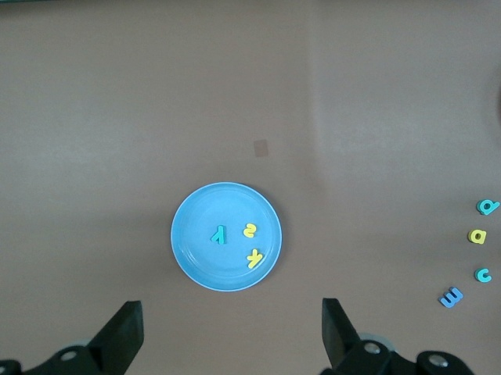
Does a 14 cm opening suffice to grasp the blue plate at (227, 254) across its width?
no
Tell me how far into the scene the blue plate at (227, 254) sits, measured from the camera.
56.0 cm
